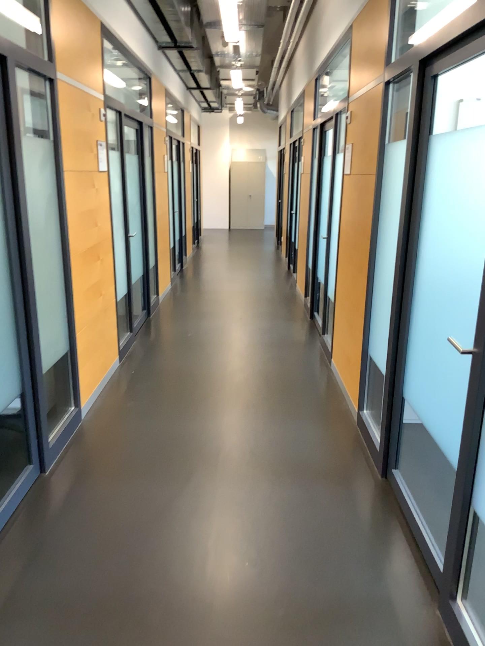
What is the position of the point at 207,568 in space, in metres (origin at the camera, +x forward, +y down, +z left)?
(2.21, 1.04, 0.14)

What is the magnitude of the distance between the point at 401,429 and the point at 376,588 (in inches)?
52.8

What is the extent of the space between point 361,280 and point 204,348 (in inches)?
78.5

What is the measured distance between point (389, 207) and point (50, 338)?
6.65 ft

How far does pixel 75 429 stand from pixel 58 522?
37.1 inches

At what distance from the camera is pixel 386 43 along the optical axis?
2.91 meters

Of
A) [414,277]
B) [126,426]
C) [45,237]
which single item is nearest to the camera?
[414,277]

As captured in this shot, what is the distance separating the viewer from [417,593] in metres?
2.09

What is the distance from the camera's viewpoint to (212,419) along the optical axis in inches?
140

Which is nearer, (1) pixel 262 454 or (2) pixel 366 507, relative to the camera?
(2) pixel 366 507

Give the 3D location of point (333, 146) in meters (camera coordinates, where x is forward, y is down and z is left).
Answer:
(4.44, -1.40, -0.76)

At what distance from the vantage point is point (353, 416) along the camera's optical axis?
356 centimetres

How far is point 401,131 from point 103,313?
8.16 ft

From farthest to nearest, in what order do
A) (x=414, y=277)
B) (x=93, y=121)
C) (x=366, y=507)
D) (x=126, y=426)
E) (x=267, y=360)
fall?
(x=267, y=360)
(x=93, y=121)
(x=126, y=426)
(x=366, y=507)
(x=414, y=277)

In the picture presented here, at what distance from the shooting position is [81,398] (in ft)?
12.1

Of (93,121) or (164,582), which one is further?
(93,121)

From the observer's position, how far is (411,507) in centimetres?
244

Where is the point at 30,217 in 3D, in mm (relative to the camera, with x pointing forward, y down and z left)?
(2744, -506, 1080)

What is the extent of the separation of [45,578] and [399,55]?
112 inches

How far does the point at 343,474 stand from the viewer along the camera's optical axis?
2.92 m

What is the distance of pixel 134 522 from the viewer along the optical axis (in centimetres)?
249

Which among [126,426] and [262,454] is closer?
[262,454]

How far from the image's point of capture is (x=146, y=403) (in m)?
3.79
